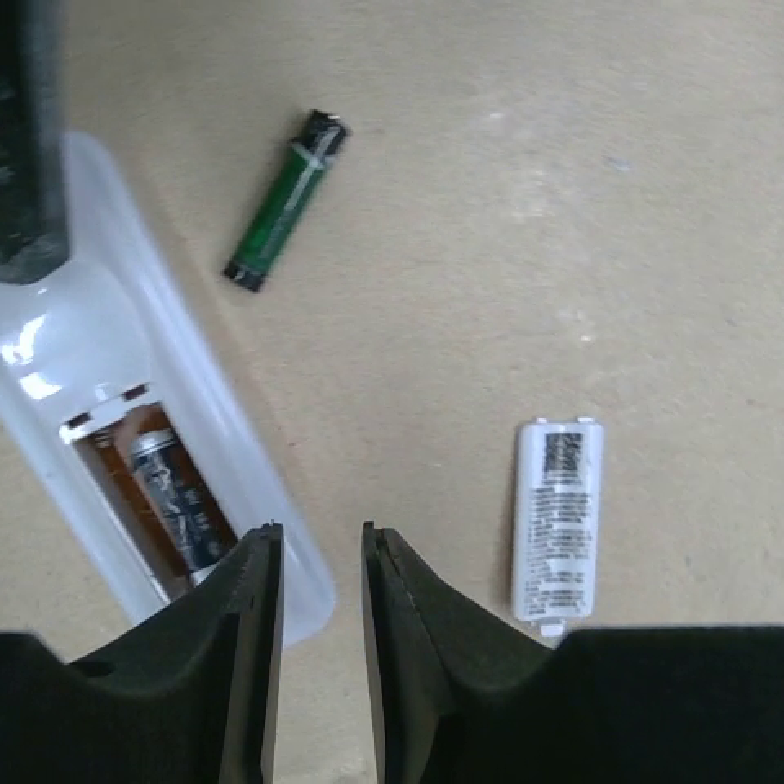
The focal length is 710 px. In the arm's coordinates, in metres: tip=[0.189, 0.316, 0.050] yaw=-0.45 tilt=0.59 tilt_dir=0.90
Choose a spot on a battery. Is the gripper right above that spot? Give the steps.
Battery: at (317, 146)
Where the gripper would land: (303, 468)
Offset right in the picture ~ 0.002 m
Offset up in the picture ~ 0.078 m
Picture right, in the arm's axes = (cos(yaw), sin(yaw)) = (cos(-0.45), sin(-0.45)) = (0.900, -0.435)
Picture up, in the arm's axes = (-sin(yaw), cos(yaw)) = (0.435, 0.900)
Move = offset right * picture right + offset up * picture up = 0.002 * (0.900, -0.435) + 0.078 * (0.435, 0.900) = (0.036, 0.069) m
New position = tip + move = (0.189, 0.316) + (0.036, 0.069) = (0.225, 0.385) m
Distance to move = sqrt(0.036**2 + 0.069**2) = 0.078 m
Lined up (within 0.02 m)? 0.078 >= 0.02, so no
